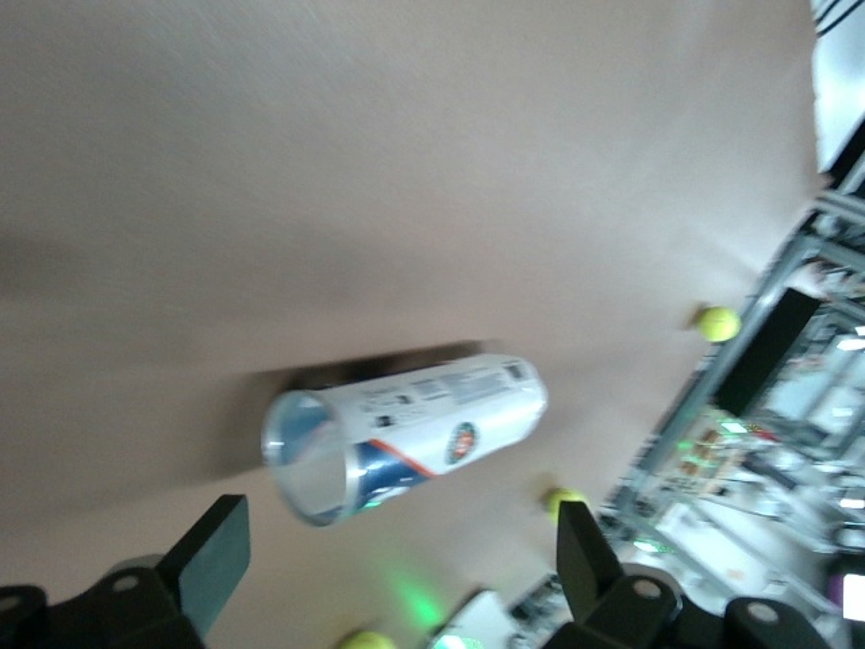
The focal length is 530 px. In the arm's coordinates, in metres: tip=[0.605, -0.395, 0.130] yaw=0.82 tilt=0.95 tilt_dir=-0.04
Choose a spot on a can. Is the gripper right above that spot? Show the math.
Can: pixel (404, 434)
Spot straight below the gripper: (204, 315)
Error right in the image ≈ 0.058 m
Error up in the image ≈ -0.083 m
Image right, in the arm's axes = (cos(yaw), sin(yaw)) = (cos(0.82), sin(0.82)) = (0.682, 0.731)
Image up, in the arm's axes = (-sin(yaw), cos(yaw)) = (-0.731, 0.682)
Move = error right × image right + error up × image up = 0.058 × (0.682, 0.731) + (-0.083) × (-0.731, 0.682) = (0.100, -0.014) m
Target = tip + move = (0.605, -0.395) + (0.100, -0.014) = (0.705, -0.409) m
Length of the move = √(0.100² + (-0.014)²) = 0.101 m
Lined up (within 0.02 m)? 0.101 ≥ 0.02, so no
